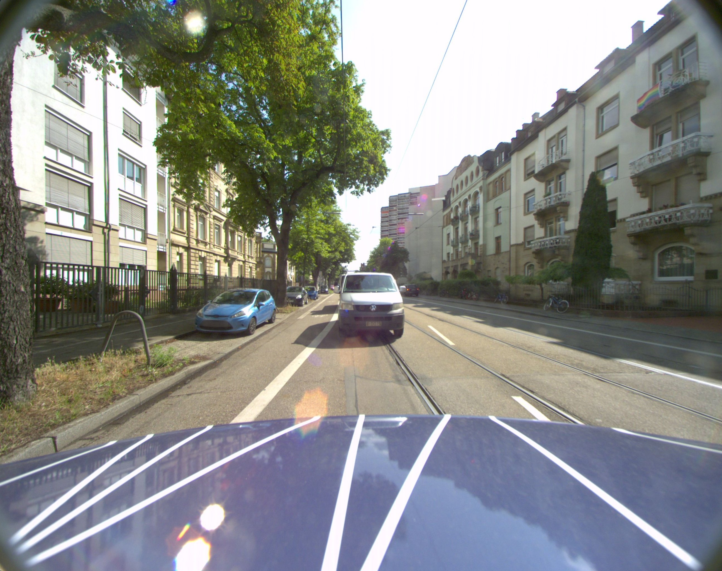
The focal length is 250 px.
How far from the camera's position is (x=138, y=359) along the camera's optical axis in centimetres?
486

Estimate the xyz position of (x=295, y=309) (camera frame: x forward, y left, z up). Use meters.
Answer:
(15.74, 4.16, -1.28)

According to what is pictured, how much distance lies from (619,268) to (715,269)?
4655 mm

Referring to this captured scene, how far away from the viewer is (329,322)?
443 inches

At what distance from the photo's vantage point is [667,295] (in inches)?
546

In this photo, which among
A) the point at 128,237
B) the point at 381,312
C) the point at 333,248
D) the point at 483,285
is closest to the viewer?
the point at 381,312

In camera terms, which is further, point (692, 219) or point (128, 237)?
point (128, 237)

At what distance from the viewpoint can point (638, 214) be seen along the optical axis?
1536 cm

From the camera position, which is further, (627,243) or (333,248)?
(333,248)

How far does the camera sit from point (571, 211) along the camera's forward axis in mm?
20045

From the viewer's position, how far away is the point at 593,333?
29.7 ft

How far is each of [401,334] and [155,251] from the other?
2001 cm

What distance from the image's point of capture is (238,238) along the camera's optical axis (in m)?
32.4

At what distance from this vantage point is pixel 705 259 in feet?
41.1

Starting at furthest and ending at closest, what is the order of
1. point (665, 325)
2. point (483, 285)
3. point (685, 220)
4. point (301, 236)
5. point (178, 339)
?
1. point (483, 285)
2. point (301, 236)
3. point (685, 220)
4. point (665, 325)
5. point (178, 339)

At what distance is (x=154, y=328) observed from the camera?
8.98 m

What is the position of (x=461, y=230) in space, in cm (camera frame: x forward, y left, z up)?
(3905, -1519, 895)

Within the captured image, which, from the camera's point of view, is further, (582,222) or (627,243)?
(627,243)

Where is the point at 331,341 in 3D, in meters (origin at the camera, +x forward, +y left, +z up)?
(7.40, 0.92, -1.56)

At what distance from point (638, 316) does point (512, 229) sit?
59.6 feet

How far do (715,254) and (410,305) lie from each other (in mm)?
15409

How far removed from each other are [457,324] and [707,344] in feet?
22.8

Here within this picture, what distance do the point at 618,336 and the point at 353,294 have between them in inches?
352
